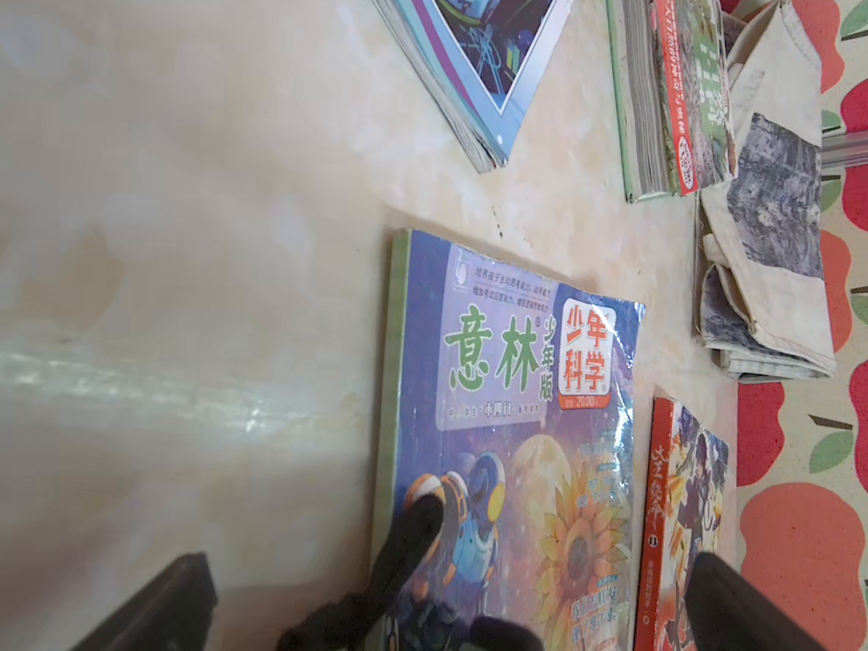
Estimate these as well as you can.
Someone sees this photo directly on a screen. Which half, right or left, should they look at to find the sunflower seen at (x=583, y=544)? Right
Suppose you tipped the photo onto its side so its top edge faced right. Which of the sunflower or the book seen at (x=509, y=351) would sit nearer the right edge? The book
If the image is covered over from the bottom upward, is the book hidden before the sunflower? No
